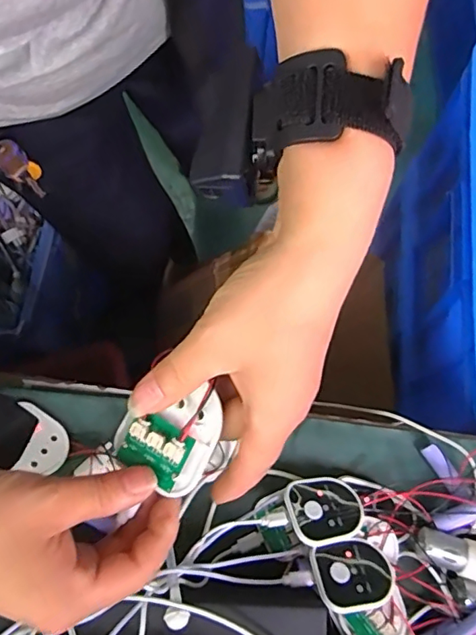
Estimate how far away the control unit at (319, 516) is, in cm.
38.7
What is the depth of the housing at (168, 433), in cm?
25.2
